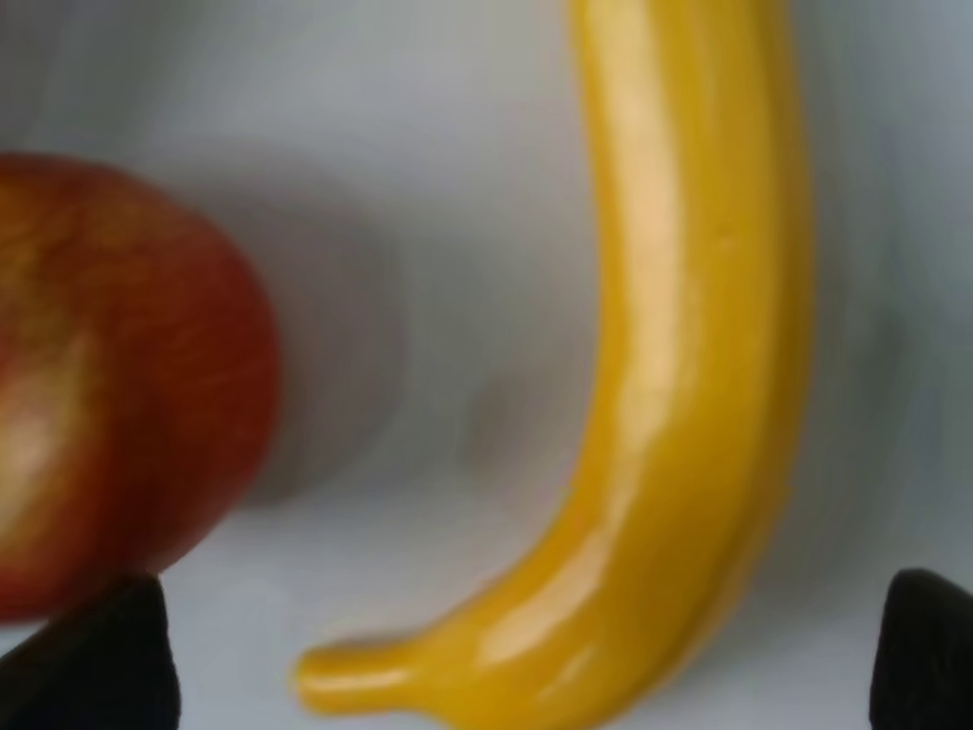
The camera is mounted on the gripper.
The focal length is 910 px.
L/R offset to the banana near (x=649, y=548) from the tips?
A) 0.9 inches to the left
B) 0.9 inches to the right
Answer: B
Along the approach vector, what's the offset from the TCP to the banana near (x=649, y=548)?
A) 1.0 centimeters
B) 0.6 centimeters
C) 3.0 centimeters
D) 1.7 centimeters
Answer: C
